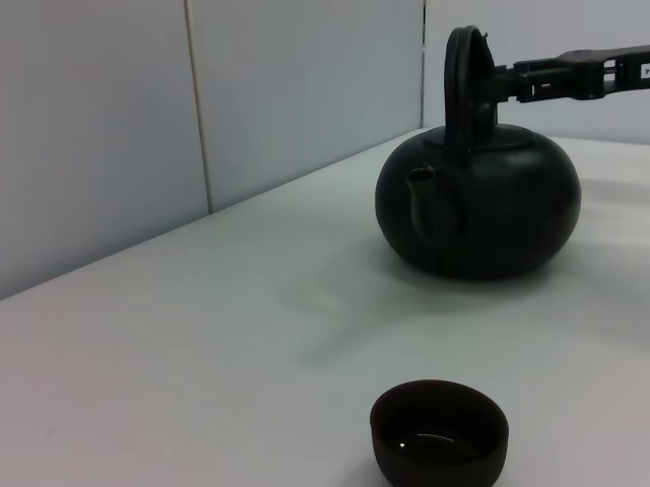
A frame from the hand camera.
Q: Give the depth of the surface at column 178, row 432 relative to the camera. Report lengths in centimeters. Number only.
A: 28.0
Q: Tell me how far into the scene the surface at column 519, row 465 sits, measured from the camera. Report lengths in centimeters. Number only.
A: 25.1
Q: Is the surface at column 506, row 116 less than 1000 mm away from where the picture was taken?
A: yes
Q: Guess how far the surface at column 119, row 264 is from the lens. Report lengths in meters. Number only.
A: 0.461
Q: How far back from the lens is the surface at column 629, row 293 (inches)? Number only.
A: 15.0
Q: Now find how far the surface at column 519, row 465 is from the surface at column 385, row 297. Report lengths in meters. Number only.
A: 0.155
